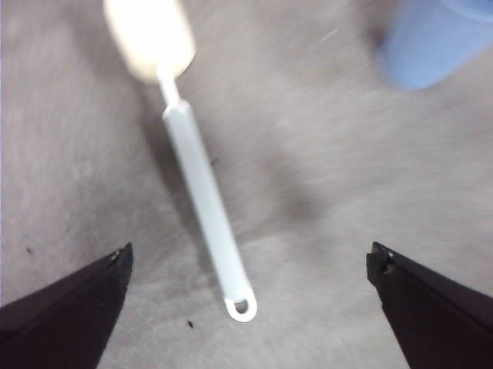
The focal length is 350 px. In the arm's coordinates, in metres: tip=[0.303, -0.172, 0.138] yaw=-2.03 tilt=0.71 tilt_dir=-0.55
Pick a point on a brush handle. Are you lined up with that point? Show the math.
Brush handle: at (179, 117)
Where the gripper would land, going straight down: (239, 282)
Offset right in the picture: about -0.047 m
Offset up in the picture: about 0.121 m
Picture right, in the arm's axes = (cos(yaw), sin(yaw)) = (cos(-2.03), sin(-2.03)) = (-0.443, -0.896)
Picture up, in the arm's axes = (-sin(yaw), cos(yaw)) = (0.896, -0.443)
Move = offset right * picture right + offset up * picture up = -0.047 * (-0.443, -0.896) + 0.121 * (0.896, -0.443) = (0.129, -0.011) m
Goal = tip + move = (0.303, -0.172) + (0.129, -0.011) = (0.432, -0.183) m
Distance to move = sqrt(0.129^2 + (-0.011)^2) = 0.129 m
Lined up (within 0.02 m)? 0.129 >= 0.02, so no
